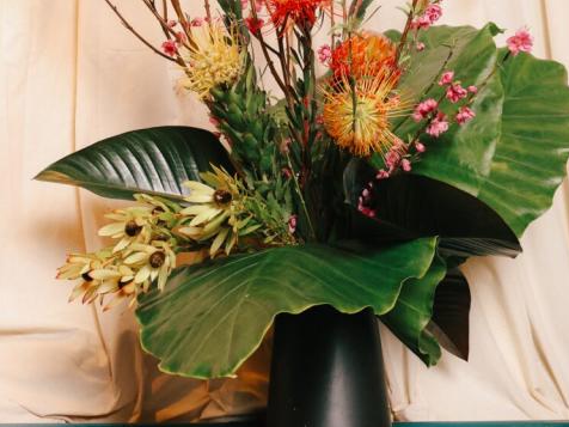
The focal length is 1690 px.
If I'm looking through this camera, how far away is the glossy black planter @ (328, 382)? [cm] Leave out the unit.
218.0
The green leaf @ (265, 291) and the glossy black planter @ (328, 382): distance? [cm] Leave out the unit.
25.3
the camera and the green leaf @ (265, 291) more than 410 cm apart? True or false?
False
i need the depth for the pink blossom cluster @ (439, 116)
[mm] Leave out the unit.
2223
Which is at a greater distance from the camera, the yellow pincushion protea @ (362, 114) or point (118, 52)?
point (118, 52)
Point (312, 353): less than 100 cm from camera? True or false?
False
